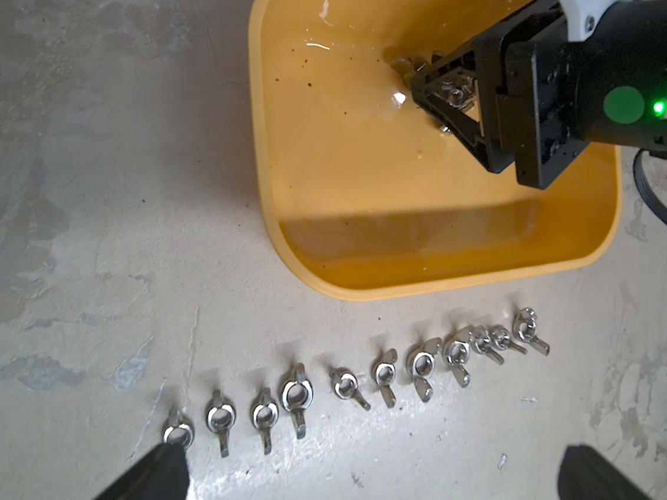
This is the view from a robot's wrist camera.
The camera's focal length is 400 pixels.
Measured along the approach axis, the fingertips are short of the yellow storage box seen at 412,239 by 18.5 cm.
Measured left/right from the fingertips, the yellow storage box seen at 412,239 sits 2.4 cm right.
